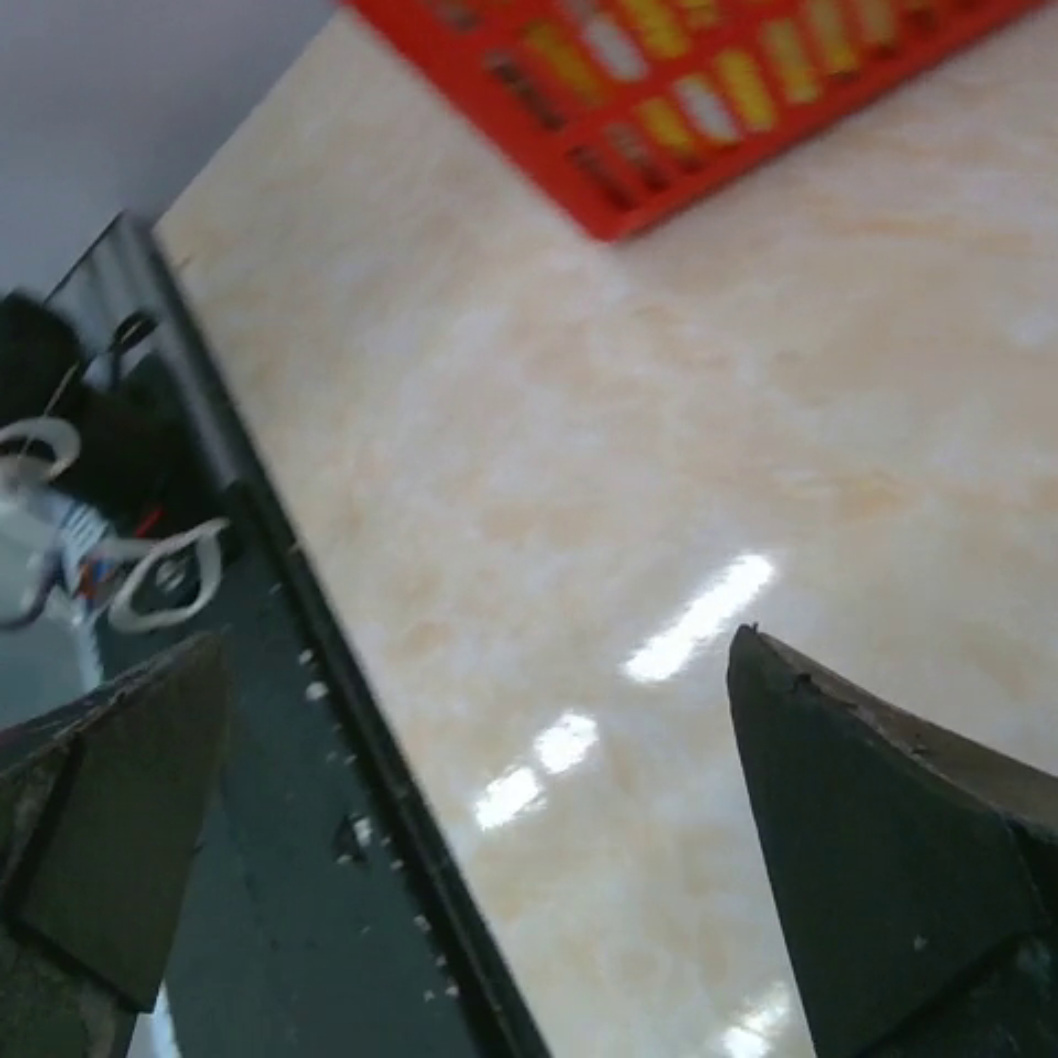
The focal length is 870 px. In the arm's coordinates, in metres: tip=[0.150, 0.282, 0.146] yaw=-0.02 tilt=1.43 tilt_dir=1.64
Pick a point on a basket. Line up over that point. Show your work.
Basket: at (679, 91)
Spot straight below the gripper: (730, 806)
Offset right in the image ≈ 0.037 m, after correcting for the viewing angle (in raw pixels, the point is left of the landing spot)
Offset up in the image ≈ 0.218 m
Image right, in the arm's axes = (cos(yaw), sin(yaw)) = (cos(-0.02), sin(-0.02)) = (1.000, -0.020)
Image up, in the arm's axes = (-sin(yaw), cos(yaw)) = (0.020, 1.000)
Move = offset right × image right + offset up × image up = 0.037 × (1.000, -0.020) + 0.218 × (0.020, 1.000) = (0.041, 0.217) m
Target = tip + move = (0.150, 0.282) + (0.041, 0.217) = (0.191, 0.499) m
Distance to move = √(0.041² + 0.217²) = 0.221 m
Lined up before moving (within 0.02 m)? 0.221 ≥ 0.02, so no
